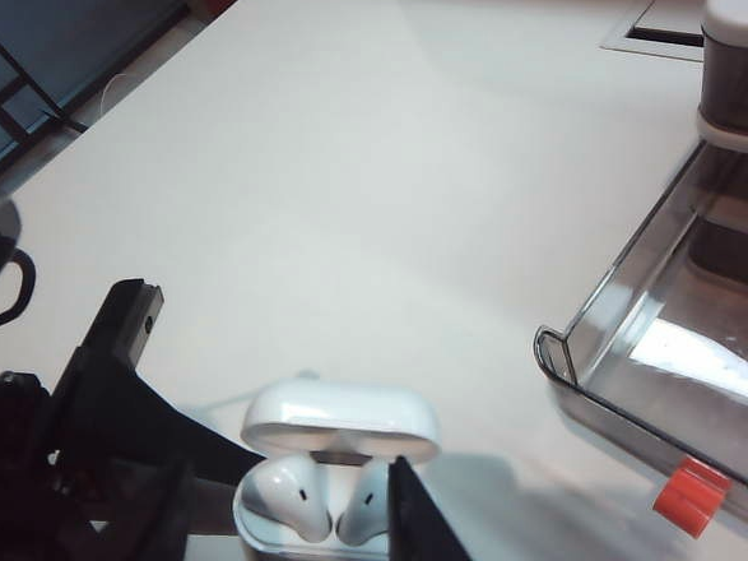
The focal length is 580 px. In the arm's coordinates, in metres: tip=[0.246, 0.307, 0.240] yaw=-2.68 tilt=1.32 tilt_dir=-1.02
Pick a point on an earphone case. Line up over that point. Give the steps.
Earphone case: pixel (337, 478)
Spot straight below the gripper: (353, 538)
Gap right in the picture ≈ -0.004 m
Gap up in the picture ≈ 0.013 m
Picture right, in the arm's axes = (cos(yaw), sin(yaw)) = (cos(-2.68), sin(-2.68)) = (-0.895, -0.445)
Picture up, in the arm's axes = (-sin(yaw), cos(yaw)) = (0.445, -0.895)
Move = gap right * picture right + gap up * picture up = -0.004 * (-0.895, -0.445) + 0.013 * (0.445, -0.895) = (0.009, -0.010) m
New position = tip + move = (0.246, 0.307) + (0.009, -0.010) = (0.255, 0.297) m
Distance to move = sqrt(0.009^2 + (-0.010)^2) = 0.013 m
Lined up to begin with (within 0.02 m)? 0.013 < 0.02, so yes
